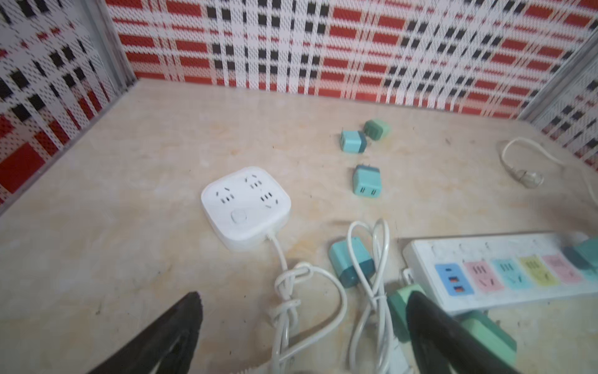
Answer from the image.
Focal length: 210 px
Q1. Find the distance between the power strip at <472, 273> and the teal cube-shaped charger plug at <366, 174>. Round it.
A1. 18 cm.

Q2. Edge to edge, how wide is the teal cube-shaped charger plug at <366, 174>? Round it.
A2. 5 cm.

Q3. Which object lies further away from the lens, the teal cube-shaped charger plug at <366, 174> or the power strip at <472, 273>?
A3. The teal cube-shaped charger plug.

